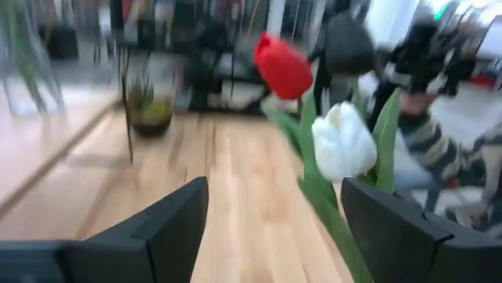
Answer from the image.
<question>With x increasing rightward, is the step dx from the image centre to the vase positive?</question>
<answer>No.</answer>
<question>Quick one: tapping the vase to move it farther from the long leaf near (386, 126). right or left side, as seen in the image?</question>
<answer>Right.</answer>
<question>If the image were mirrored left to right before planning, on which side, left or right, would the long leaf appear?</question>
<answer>Left.</answer>
